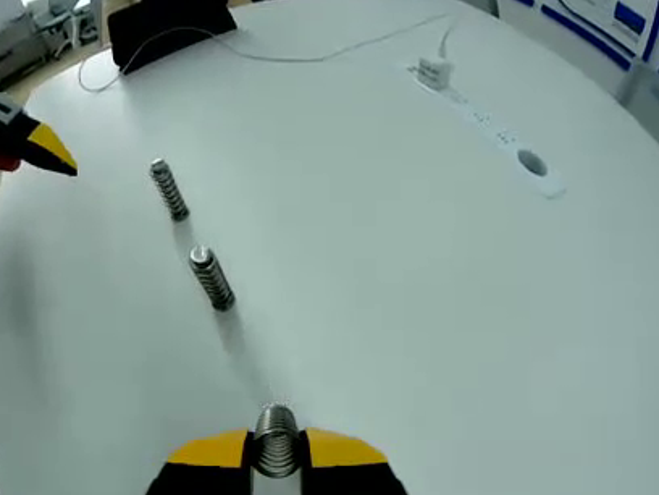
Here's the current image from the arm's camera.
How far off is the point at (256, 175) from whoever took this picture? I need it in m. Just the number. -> 0.291
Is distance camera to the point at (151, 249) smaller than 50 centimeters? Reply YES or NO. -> YES
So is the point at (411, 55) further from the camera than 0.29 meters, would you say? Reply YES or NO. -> YES
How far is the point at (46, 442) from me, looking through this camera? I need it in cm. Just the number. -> 14.5
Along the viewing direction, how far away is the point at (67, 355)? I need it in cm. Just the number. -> 18.5
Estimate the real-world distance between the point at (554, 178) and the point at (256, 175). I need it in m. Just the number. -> 0.326
